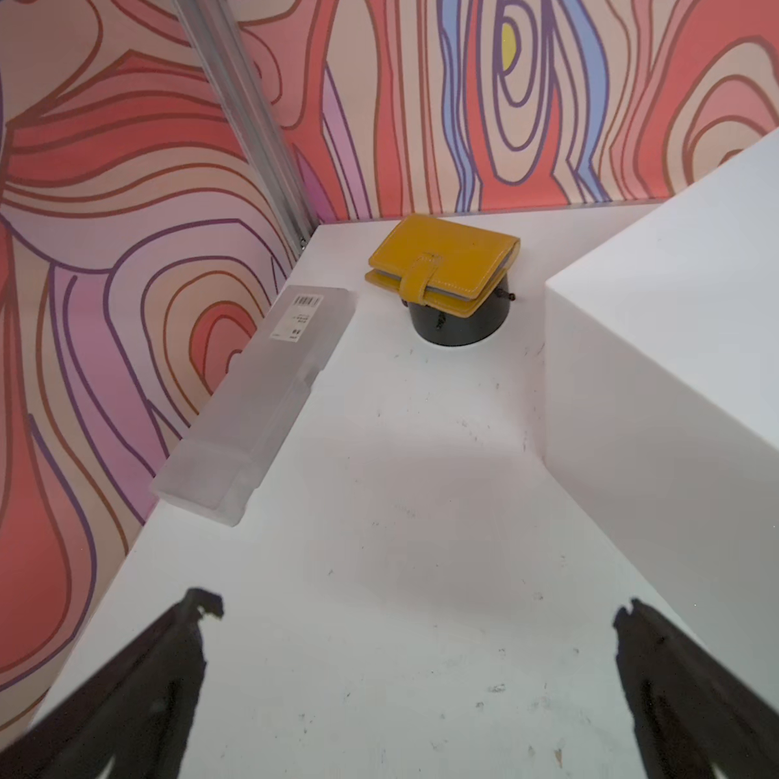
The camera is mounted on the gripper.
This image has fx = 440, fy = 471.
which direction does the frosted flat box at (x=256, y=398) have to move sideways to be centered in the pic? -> Right
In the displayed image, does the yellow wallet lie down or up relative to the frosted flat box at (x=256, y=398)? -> Up
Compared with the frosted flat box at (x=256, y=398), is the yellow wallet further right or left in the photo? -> Right
